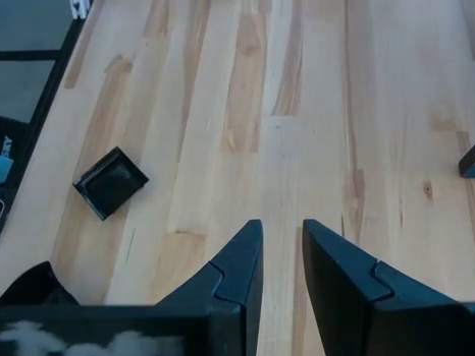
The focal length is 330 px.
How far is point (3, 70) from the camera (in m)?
1.65
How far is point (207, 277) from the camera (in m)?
0.07
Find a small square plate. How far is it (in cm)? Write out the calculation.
Location: (110, 181)
Endpoints: (88, 202), (132, 163)
Apparent size = sqrt((132 - 88)**2 + (202 - 163)**2) = 59 px
Real size ~ 6.0 cm
Distance = focal length * real size / apparent size = 330 * 6.0 / 59 = 33.6 cm
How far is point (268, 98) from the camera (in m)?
0.39
